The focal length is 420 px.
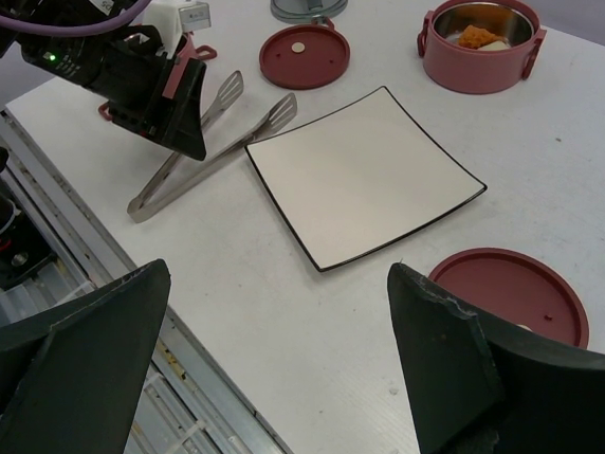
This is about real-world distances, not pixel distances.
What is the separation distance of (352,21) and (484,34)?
0.227 m

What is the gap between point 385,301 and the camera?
0.426m

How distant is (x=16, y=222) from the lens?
0.520m

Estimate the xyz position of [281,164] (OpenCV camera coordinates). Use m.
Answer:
(-0.026, -0.079, 0.523)

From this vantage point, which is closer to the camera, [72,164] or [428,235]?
[428,235]

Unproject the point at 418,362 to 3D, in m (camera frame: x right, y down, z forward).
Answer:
(0.032, 0.038, 0.115)

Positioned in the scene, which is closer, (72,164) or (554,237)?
(554,237)

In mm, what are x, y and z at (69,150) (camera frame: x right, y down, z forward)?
(-350, -114, 609)

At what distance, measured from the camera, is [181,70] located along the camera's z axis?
0.429 meters

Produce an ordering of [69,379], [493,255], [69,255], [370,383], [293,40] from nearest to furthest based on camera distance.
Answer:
1. [69,379]
2. [370,383]
3. [493,255]
4. [69,255]
5. [293,40]

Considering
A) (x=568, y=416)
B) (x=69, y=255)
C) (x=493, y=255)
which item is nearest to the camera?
(x=568, y=416)

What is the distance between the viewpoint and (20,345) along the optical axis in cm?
7.2

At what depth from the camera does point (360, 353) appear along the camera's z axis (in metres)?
0.398

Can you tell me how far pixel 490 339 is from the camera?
8.1cm

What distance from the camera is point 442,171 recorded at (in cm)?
49.0

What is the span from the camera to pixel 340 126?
1.810ft

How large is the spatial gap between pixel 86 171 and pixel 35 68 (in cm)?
32.2

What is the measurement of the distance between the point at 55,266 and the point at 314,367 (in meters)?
0.341

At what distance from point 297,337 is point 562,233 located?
30.5 cm

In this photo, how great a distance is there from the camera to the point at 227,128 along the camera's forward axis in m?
0.599

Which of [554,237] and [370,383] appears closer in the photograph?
[370,383]

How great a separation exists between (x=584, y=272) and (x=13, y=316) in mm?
619

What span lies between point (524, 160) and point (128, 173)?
0.517 metres
